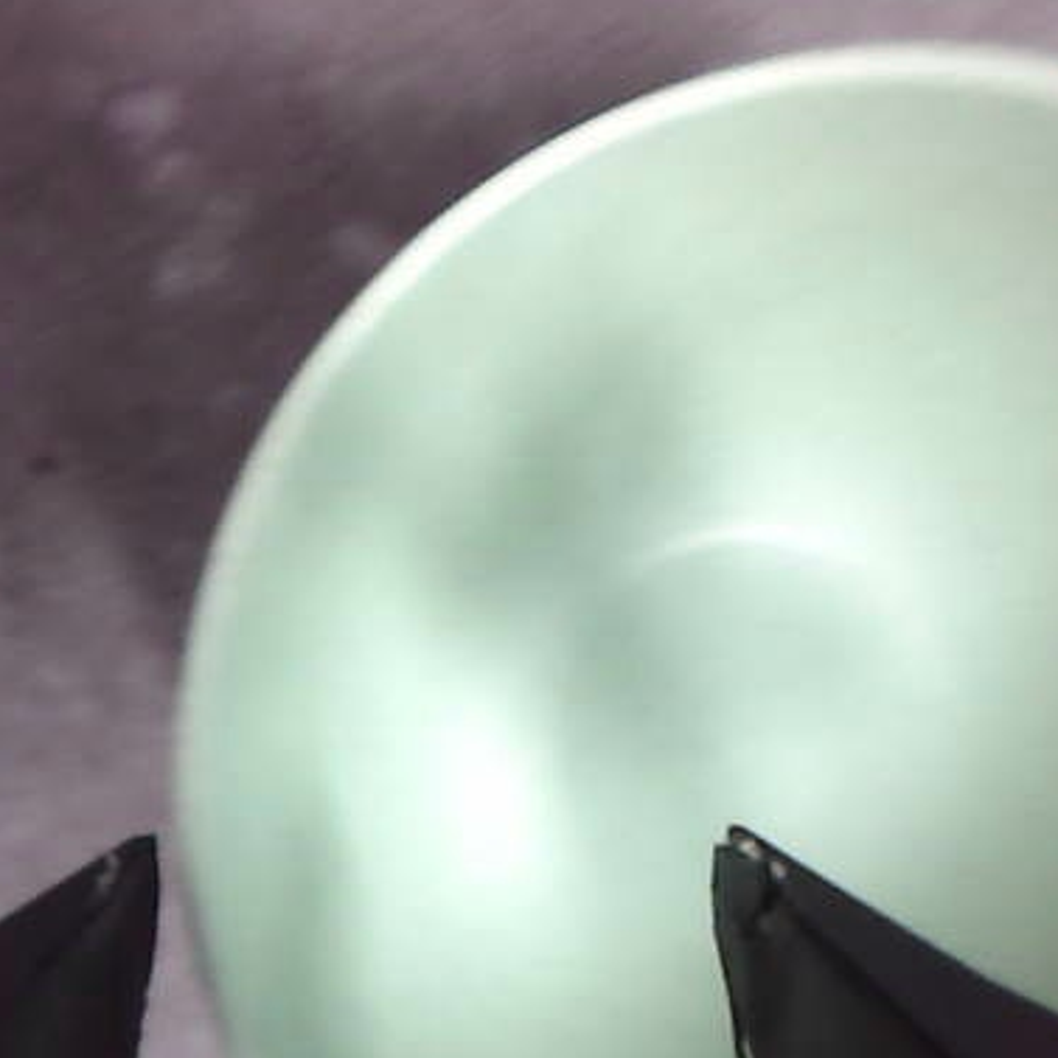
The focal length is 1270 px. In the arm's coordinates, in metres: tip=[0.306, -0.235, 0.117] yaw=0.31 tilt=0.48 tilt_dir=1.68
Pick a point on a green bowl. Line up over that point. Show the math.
Green bowl: pixel (815, 467)
Where the gripper would land: (401, 842)
Error right in the picture ~ 0.072 m
Error up in the picture ~ 0.061 m
Picture right, in the arm's axes = (cos(yaw), sin(yaw)) = (cos(0.31), sin(0.31)) = (0.952, 0.305)
Picture up, in the arm's axes = (-sin(yaw), cos(yaw)) = (-0.305, 0.952)
Move = error right * picture right + error up * picture up = 0.072 * (0.952, 0.305) + 0.061 * (-0.305, 0.952) = (0.050, 0.080) m
Target = tip + move = (0.306, -0.235) + (0.050, 0.080) = (0.356, -0.155) m
Distance to move = sqrt(0.050**2 + 0.080**2) = 0.094 m
Already lined up (within 0.02 m)? 0.094 >= 0.02, so no
